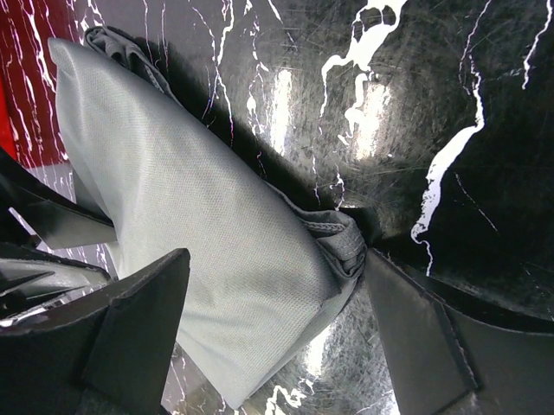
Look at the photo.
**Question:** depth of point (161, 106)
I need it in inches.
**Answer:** about 7.3 in

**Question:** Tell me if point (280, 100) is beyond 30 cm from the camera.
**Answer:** no

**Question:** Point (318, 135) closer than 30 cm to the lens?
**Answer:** yes

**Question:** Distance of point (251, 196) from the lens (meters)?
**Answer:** about 0.164 m

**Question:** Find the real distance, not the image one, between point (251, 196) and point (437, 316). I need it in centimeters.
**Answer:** about 10.3 cm

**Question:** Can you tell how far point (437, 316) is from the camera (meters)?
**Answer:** about 0.082 m

